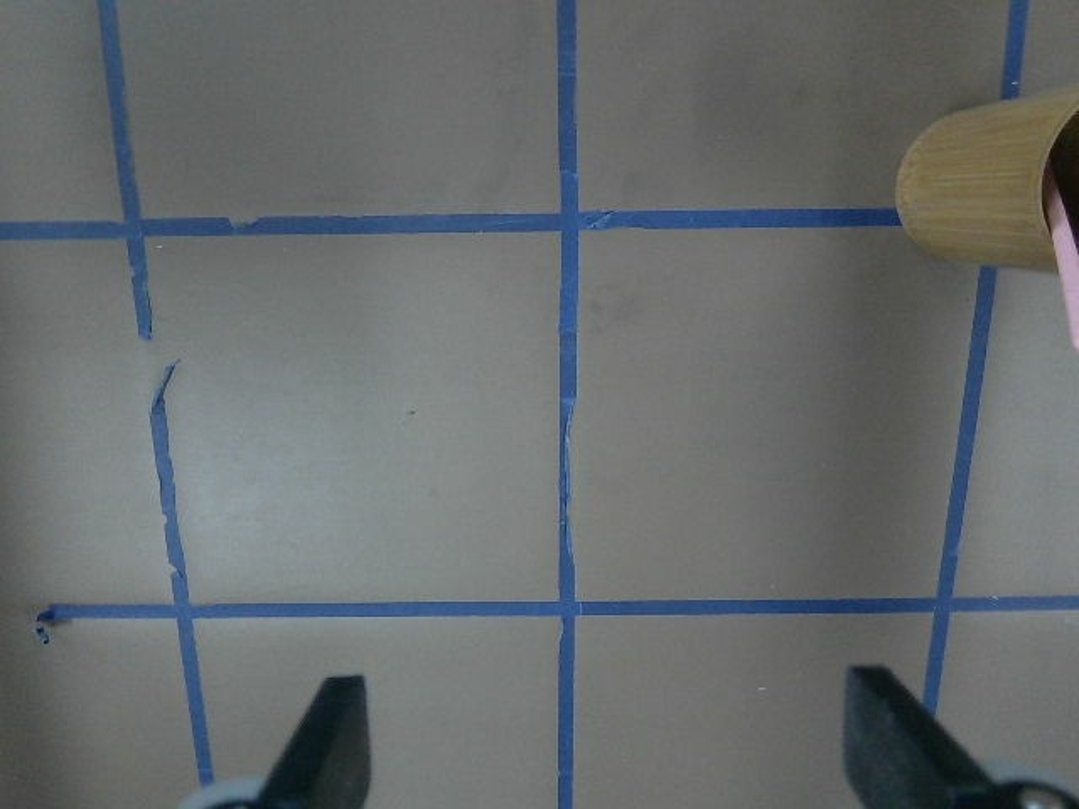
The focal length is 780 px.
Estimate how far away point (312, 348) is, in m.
0.453
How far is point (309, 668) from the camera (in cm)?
50.6
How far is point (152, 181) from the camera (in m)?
0.431
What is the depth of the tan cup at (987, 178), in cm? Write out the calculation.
Physical size ≈ 7.9 cm
Endpoints: (987, 105), (987, 263)
Size in pixels = 263 - 105 = 158 px
Depth = focal length × physical size / size in pixels = 780 × 7.9 / 158 = 39.0 cm
